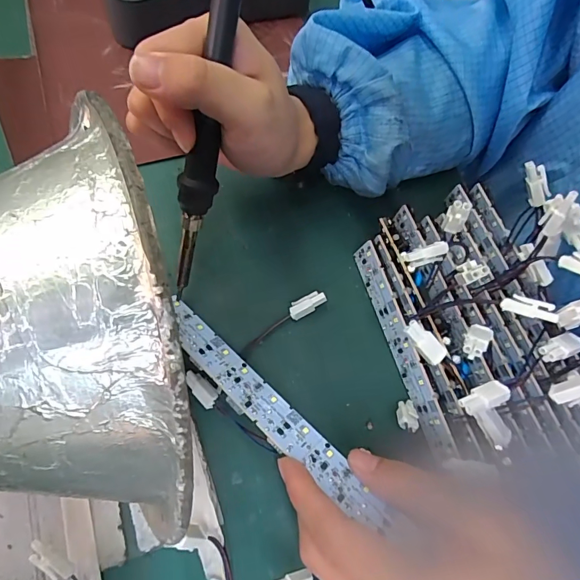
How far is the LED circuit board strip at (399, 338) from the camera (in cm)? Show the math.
Opposite edges: (362, 246), (448, 459)
Physical span ≈ 14.7 cm
Span in pixels = sqrt((448 - 362)^2 + (459 - 246)^2) = 230 px
Focal length ≈ 420 px
Depth = focal length * physical span / span in pixels = 420 * 14.7 / 230 = 26.8 cm
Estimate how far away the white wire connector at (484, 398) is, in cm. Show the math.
Opposite edges: (462, 409), (508, 387)
Physical span ≈ 2.5 cm
Span in pixels = sqrt((508 - 462)^2 + (409 - 387)^2) = 51 px
Depth = focal length * physical span / span in pixels = 420 * 2.5 / 51 = 20.6 cm
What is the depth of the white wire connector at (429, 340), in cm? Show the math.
Opposite edges: (406, 325), (443, 360)
Physical span ≈ 2.6 cm
Span in pixels = sqrt((443 - 406)^2 + (360 - 325)^2) = 51 px
Depth = focal length * physical span / span in pixels = 420 * 2.6 / 51 = 21.4 cm
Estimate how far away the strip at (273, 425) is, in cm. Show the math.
Opposite edges: (178, 325), (385, 525)
Physical span ≈ 16.1 cm
Span in pixels = sqrt((385 - 178)^2 + (525 - 325)^2) = 288 px
Depth = focal length * physical span / span in pixels = 420 * 16.1 / 288 = 23.5 cm
